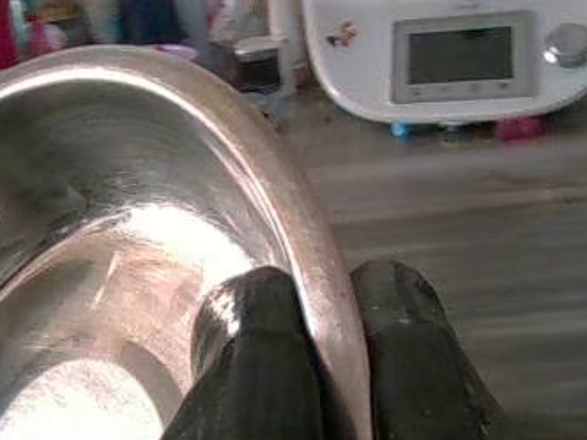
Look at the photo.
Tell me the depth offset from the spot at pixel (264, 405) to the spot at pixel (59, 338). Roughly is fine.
The spot at pixel (59, 338) sits 9 cm further back.
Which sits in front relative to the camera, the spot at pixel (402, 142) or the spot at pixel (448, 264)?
The spot at pixel (448, 264) is closer.
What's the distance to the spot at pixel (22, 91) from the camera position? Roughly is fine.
Roughly 13 cm from the viewpoint.
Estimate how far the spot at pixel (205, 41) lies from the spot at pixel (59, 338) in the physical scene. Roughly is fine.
That's roughly 76 cm.
